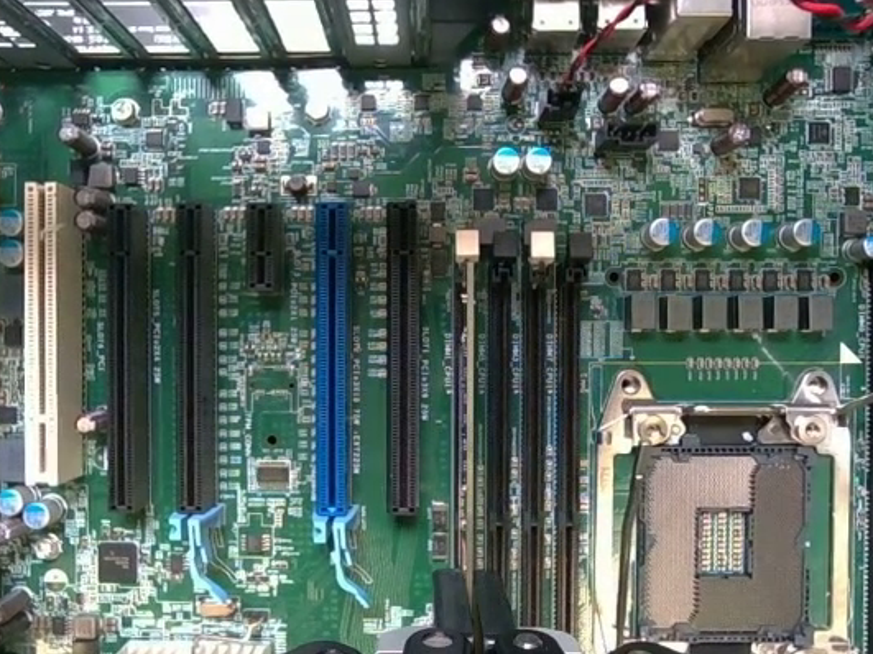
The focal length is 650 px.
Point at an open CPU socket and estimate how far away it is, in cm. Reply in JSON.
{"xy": [715, 548], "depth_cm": 19.2}
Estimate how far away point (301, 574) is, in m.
0.195
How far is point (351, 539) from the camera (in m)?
0.194
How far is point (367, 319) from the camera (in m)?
0.195
